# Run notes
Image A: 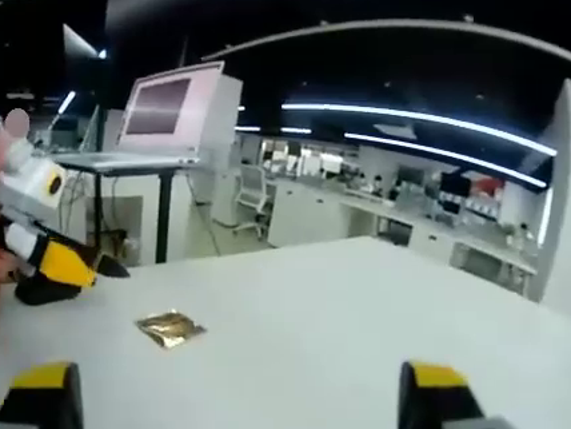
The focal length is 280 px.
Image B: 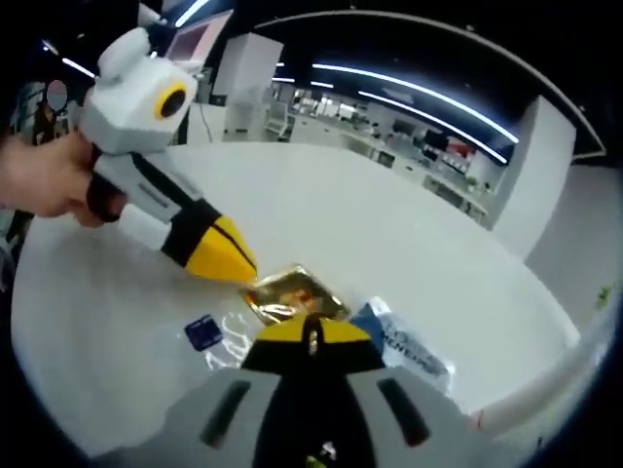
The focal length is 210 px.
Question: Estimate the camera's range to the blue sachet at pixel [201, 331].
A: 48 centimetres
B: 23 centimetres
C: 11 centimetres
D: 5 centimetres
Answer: C: 11 centimetres

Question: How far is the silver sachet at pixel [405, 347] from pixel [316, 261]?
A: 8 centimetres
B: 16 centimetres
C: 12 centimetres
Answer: C: 12 centimetres

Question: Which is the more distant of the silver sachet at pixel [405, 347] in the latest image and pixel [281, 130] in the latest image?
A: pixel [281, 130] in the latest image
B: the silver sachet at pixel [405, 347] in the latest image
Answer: A: pixel [281, 130] in the latest image

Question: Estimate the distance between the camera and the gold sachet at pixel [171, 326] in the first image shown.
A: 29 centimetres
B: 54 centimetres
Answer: A: 29 centimetres

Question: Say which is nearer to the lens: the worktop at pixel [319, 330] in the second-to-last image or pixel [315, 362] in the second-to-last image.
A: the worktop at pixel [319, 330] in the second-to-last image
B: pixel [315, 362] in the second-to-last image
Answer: B: pixel [315, 362] in the second-to-last image

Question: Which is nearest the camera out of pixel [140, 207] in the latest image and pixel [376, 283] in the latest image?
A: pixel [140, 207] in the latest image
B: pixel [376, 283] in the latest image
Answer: A: pixel [140, 207] in the latest image

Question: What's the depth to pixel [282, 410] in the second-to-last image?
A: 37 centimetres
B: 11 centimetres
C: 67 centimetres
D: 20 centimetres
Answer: D: 20 centimetres

